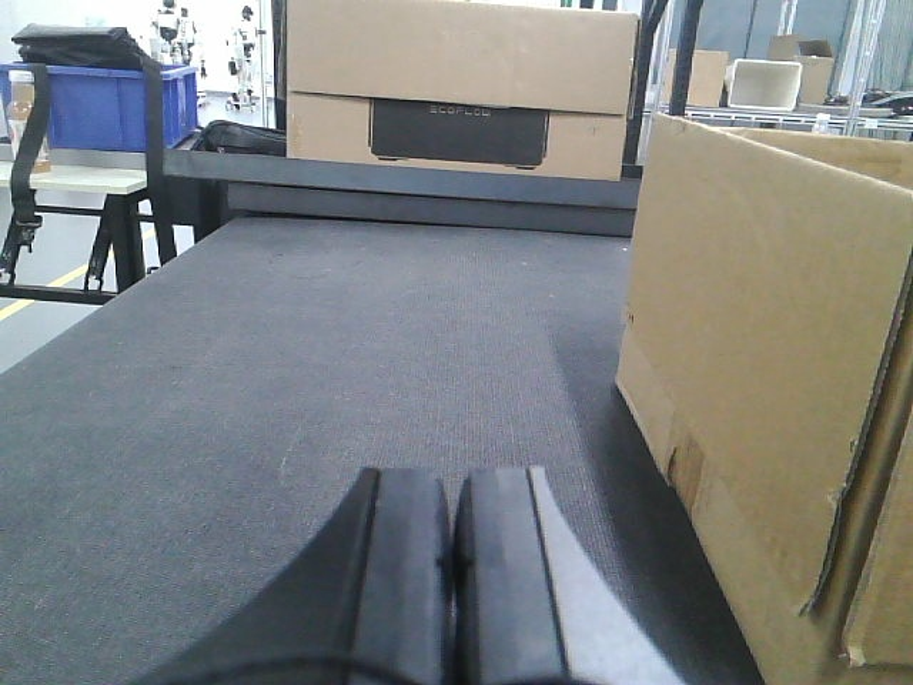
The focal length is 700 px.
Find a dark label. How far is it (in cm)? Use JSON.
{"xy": [460, 134], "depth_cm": 111.6}
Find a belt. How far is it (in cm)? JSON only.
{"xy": [314, 357], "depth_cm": 57.6}
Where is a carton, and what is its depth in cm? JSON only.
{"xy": [769, 357], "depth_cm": 28.3}
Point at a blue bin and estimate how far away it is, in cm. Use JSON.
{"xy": [100, 104], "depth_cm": 136.6}
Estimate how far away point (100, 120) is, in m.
1.377
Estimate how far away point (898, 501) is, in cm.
21.2
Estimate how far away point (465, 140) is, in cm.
111.9
